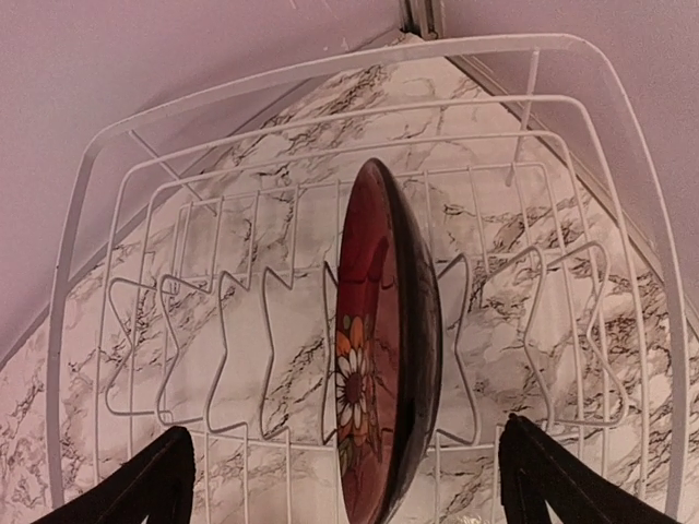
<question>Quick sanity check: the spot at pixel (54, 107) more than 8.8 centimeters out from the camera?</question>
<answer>yes</answer>
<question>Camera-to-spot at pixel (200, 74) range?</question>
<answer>From the lens, the spot at pixel (200, 74) is about 26.9 centimeters away.</answer>
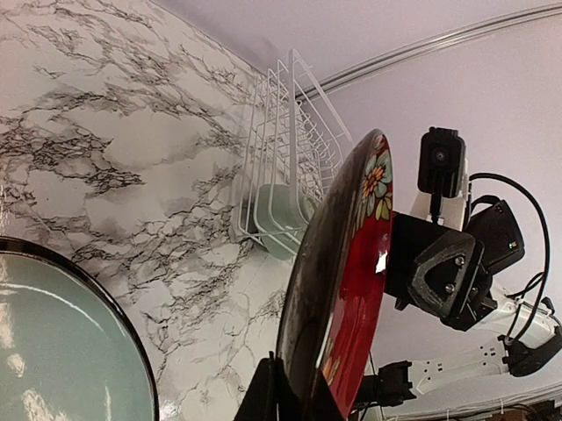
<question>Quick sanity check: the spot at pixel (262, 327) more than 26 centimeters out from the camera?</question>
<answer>yes</answer>
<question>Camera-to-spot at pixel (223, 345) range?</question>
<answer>From the lens, the spot at pixel (223, 345) is about 31.6 centimeters away.</answer>
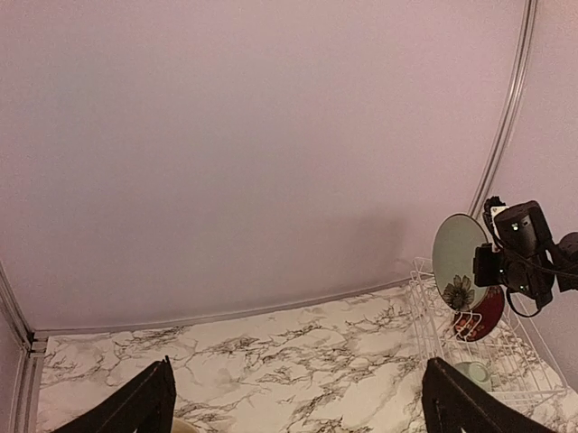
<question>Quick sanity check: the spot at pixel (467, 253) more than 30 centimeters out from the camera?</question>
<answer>yes</answer>
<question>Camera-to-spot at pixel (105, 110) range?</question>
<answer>From the lens, the spot at pixel (105, 110) is about 35.9 centimeters away.</answer>
